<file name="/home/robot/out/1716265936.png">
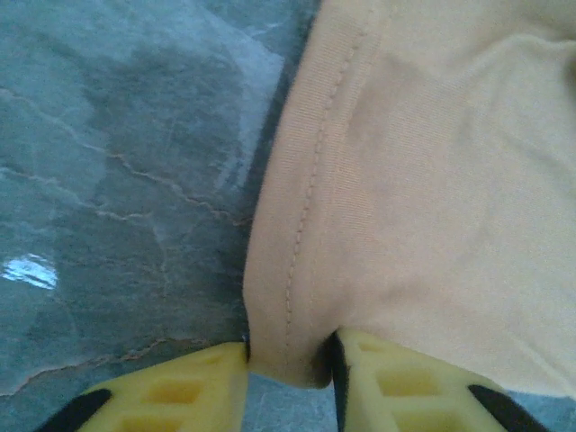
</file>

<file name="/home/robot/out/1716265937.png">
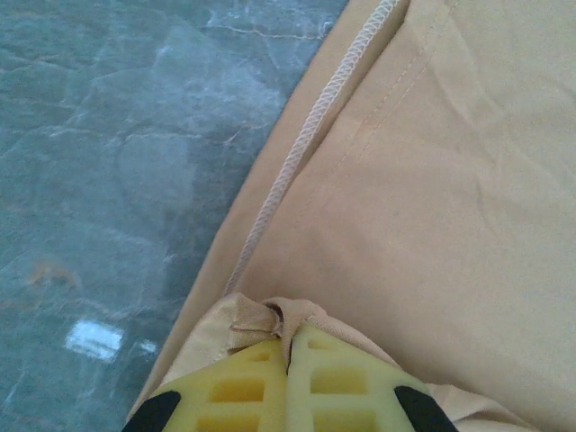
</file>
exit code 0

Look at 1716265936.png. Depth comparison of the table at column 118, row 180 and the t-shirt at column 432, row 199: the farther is the t-shirt.
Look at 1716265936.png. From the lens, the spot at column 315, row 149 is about 3.3 inches away.
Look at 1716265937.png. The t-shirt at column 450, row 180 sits 6.2 inches from the camera.
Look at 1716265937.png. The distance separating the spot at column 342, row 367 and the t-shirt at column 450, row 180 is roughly 4.5 inches.
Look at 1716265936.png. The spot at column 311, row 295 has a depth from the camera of 3.5 inches.
